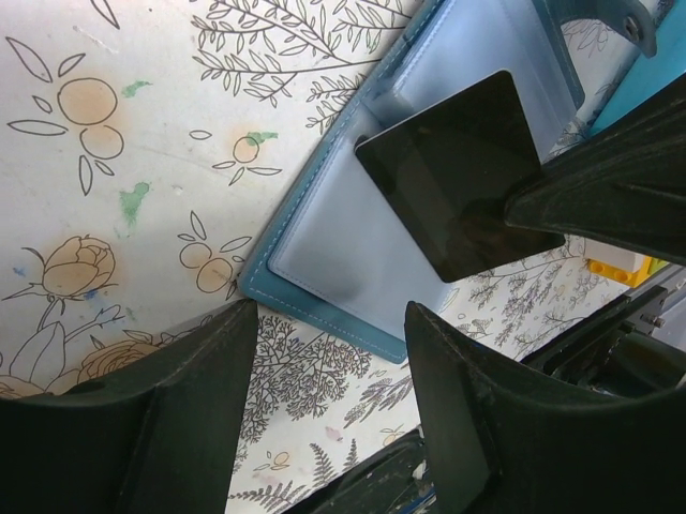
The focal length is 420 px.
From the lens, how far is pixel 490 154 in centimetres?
14.4

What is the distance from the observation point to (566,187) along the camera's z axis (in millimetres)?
146

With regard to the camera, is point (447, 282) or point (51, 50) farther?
point (447, 282)

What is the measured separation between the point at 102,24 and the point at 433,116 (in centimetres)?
9.5

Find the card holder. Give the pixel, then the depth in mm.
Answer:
[354, 246], 152 mm

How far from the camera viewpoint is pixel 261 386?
16.9 centimetres

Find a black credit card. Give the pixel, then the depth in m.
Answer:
[456, 177], 0.151 m

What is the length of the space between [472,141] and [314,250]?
0.211 feet

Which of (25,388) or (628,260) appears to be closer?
(25,388)

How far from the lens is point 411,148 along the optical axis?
0.469 feet

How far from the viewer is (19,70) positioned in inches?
3.65

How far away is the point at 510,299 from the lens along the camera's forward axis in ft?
0.844

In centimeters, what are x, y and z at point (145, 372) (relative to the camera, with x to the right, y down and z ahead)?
(-3.8, 2.2, 8.3)

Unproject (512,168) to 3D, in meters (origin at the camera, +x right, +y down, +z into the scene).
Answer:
(0.063, -0.033, 0.148)

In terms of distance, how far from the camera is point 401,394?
0.748 ft

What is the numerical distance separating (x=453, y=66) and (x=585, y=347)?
0.302 m

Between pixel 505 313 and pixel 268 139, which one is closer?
pixel 268 139

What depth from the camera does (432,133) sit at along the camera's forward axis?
0.456ft

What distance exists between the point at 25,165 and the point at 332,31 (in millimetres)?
94
